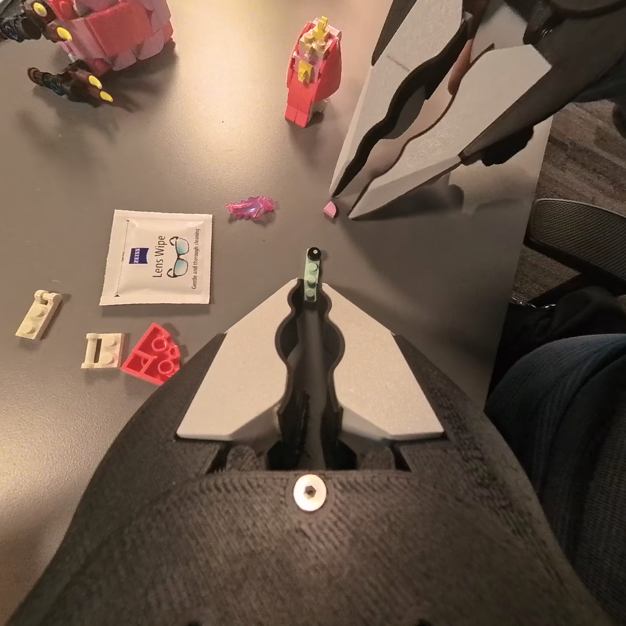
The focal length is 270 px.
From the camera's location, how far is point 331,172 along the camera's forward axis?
0.180m

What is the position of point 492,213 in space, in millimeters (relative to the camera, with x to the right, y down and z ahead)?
(133, -74, 197)

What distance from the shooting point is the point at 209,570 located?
0.136 feet

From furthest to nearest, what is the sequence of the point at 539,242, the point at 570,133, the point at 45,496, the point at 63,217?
the point at 570,133 → the point at 539,242 → the point at 63,217 → the point at 45,496

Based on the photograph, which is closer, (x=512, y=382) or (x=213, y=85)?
(x=213, y=85)

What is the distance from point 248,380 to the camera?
7.8 cm

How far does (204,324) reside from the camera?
13.9cm

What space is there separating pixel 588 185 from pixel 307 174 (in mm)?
1779

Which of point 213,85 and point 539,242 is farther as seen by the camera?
point 539,242

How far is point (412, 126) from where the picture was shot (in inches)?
8.17

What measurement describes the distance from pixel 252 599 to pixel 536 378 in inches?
10.57

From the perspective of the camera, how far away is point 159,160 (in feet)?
0.521

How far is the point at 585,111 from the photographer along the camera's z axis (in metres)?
1.417

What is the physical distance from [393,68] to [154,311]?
0.170m

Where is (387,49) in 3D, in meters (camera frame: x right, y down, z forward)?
(0.036, -0.129, 0.129)

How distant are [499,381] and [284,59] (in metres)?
0.329

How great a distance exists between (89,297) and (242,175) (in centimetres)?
10.9

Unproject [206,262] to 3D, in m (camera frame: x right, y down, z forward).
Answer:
(-0.059, -0.028, 0.147)

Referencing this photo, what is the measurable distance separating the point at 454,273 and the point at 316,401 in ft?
0.404

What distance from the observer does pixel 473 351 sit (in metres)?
0.164

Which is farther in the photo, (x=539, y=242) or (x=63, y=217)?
(x=539, y=242)

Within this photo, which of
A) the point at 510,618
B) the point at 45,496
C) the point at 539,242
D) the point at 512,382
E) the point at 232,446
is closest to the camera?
the point at 510,618

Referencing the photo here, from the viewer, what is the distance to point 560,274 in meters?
1.068
